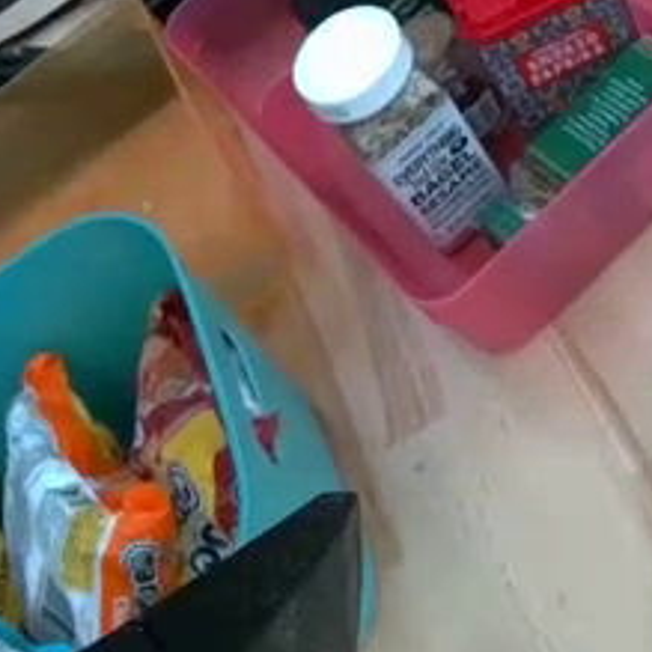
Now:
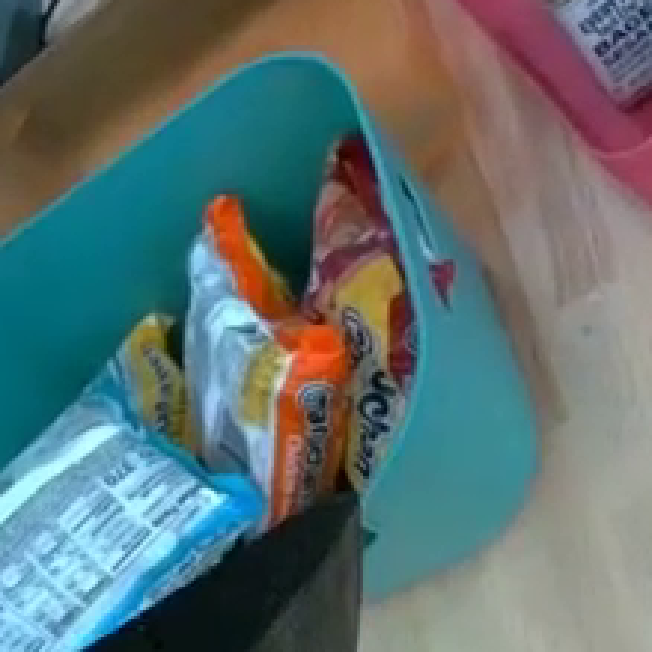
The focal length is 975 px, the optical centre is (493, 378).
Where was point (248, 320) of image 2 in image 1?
[70, 481]
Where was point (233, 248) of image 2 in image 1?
[55, 406]
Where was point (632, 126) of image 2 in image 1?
[453, 270]
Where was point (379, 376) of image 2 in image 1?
[209, 529]
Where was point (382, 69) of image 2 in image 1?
[204, 224]
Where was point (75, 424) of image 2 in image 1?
out of view
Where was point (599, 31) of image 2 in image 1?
[413, 183]
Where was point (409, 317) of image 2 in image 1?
[232, 471]
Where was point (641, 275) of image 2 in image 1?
[468, 411]
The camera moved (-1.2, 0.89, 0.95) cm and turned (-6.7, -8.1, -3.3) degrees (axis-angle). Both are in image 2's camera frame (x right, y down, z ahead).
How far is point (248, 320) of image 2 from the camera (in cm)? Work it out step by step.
In image 1: (70, 481)
Lens distortion: small
Without the rotation = (70, 481) rotated by (6.7, 8.1, 3.3) degrees = (225, 345)
Shift in y = 345 - 320 = 25 px
Pixels from centre = 345 - 378 = -33 px
Depth = (focal length * move down - pixels from centre * move ahead) / shift = (975 * 0.89 - (-33) * 0.95) / 25 = (867.75 - (-31.35)) / 25 = 899.1 / 25 = 36.0 cm
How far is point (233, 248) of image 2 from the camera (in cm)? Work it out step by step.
In image 1: (55, 406)
Lens distortion: small
Without the rotation = (55, 406) rotated by (6.7, 8.1, 3.3) degrees = (213, 273)
Shift in y = 273 - 248 = 25 px
Pixels from centre = 273 - 378 = -105 px
Depth = (focal length * move down - pixels from centre * move ahead) / shift = (975 * 0.89 - (-105) * 0.95) / 25 = (867.75 - (-99.75)) / 25 = 967.5 / 25 = 38.7 cm
